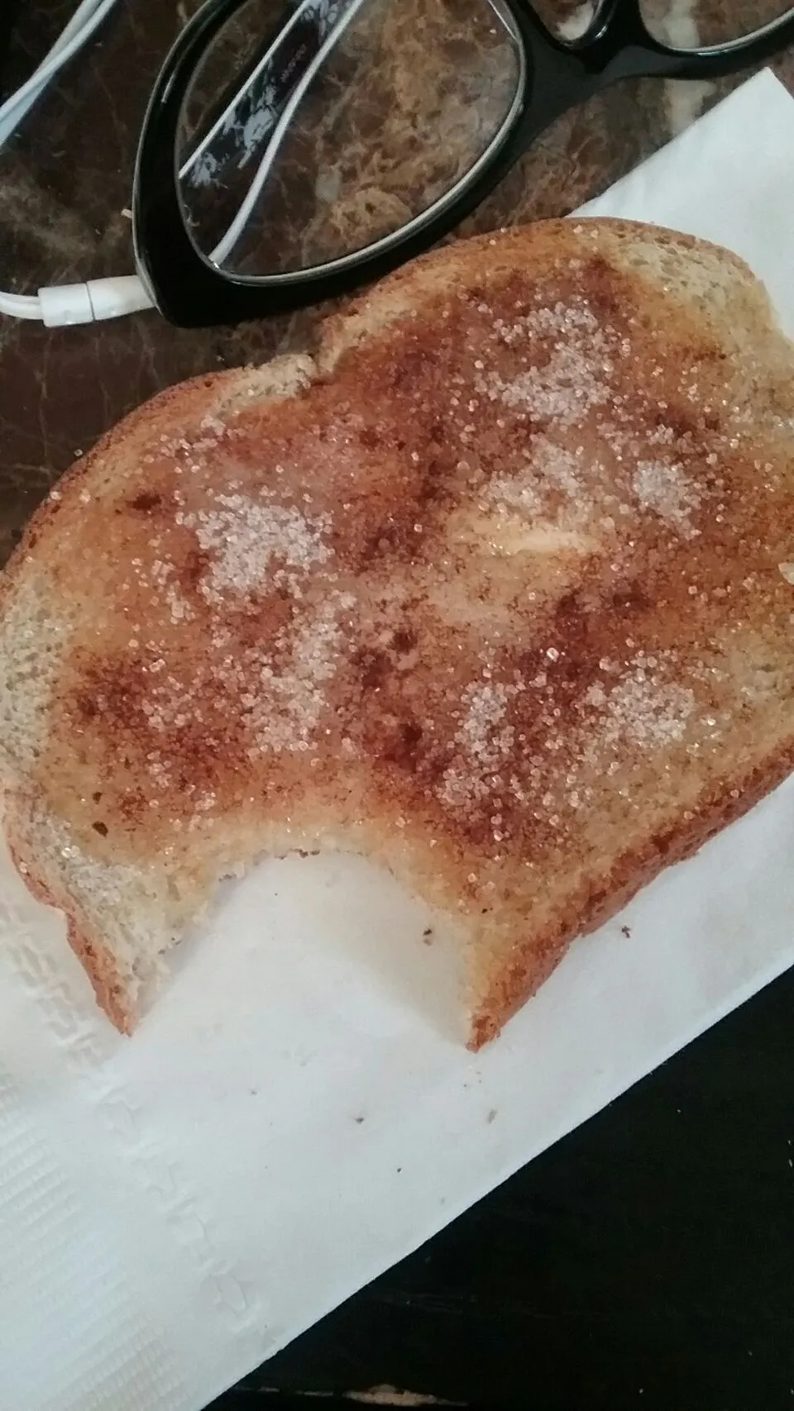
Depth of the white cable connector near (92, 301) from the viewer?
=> Approximately 0.235 m.
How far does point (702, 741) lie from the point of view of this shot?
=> Approximately 0.236 m.
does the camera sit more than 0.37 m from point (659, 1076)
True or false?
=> False.
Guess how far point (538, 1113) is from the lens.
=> Approximately 0.242 m.
